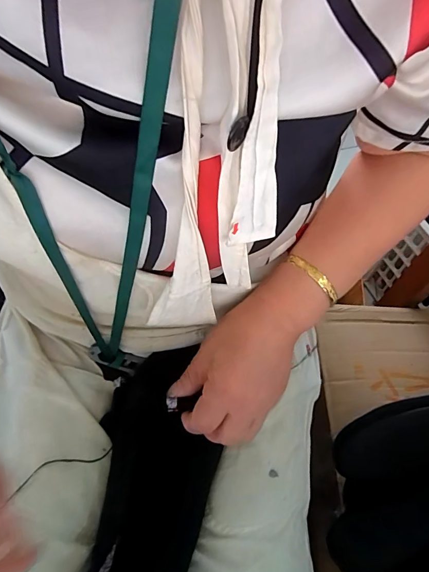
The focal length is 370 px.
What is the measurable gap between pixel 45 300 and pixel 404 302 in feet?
1.874

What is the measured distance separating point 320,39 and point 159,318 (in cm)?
18.8

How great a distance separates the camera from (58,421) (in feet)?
1.143

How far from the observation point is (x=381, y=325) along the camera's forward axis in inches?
23.52

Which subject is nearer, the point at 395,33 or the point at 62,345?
the point at 395,33

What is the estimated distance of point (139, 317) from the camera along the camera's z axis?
1.014 feet

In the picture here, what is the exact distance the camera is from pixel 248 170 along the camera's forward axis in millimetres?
180

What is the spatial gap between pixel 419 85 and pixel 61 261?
0.769 feet

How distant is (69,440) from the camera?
343mm

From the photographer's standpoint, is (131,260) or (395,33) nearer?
(395,33)

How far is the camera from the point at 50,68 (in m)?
0.148

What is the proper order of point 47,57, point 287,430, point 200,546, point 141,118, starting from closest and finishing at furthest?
point 47,57 → point 141,118 → point 200,546 → point 287,430

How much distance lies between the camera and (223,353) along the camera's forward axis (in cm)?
29.5

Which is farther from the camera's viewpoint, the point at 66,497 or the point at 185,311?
the point at 66,497

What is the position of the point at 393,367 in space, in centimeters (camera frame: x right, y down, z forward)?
(26.9, 12.3, 55.0)

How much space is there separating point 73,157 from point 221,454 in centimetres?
28.0

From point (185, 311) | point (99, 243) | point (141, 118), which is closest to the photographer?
point (141, 118)

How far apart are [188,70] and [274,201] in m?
0.073

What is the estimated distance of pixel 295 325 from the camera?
30.3 cm

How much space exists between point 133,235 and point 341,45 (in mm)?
137

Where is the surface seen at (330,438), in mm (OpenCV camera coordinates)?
(166, 219, 518)

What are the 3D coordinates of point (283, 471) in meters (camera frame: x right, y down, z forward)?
(0.064, 0.173, 0.332)

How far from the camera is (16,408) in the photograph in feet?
1.184
